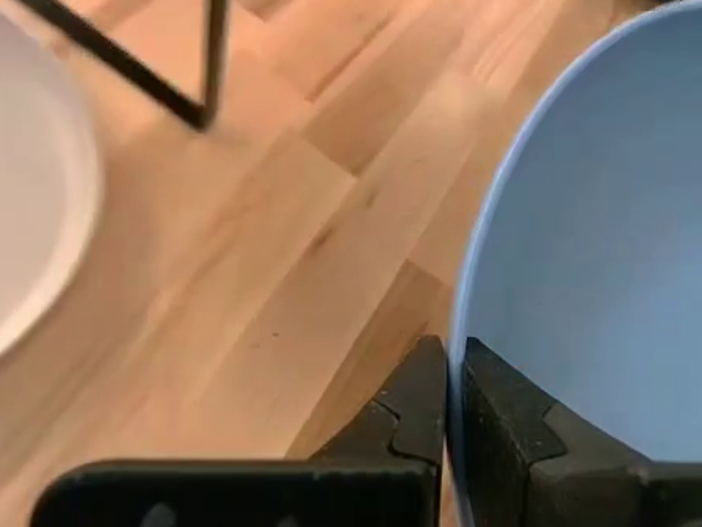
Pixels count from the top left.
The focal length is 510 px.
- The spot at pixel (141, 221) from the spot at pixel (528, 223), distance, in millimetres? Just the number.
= 174
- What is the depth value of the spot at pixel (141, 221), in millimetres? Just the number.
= 230
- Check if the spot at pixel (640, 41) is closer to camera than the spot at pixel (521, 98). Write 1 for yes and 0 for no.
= 1
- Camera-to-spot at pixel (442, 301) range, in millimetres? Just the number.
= 265
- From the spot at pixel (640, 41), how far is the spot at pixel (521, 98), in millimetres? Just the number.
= 232
